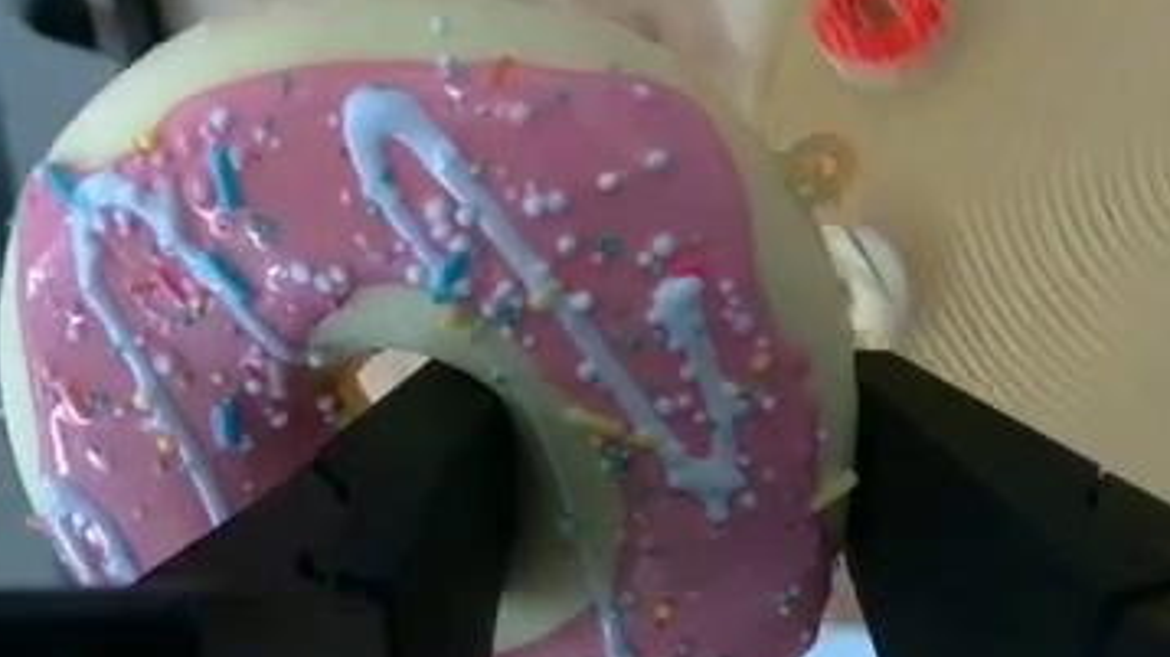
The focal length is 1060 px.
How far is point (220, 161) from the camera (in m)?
0.08
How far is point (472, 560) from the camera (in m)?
0.08
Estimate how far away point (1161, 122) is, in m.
0.36
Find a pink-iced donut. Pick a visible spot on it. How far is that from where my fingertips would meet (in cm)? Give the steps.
Where the fingertips would meet: at (682, 381), depth ≈ 11.0 cm
Pink-iced donut: at (403, 168), depth ≈ 7.8 cm
Ahead = object depth − fingertip depth = 7.8 − 11.0 = -3.2 cm
Right of the fingertips ≈ -2.3 cm
Down from the fingertips ≈ -2.1 cm
Total distance = √(ahead² + right² + down²) = √((-3.2)² + (-2.3)² + (-2.1)²) = 4.5 cm
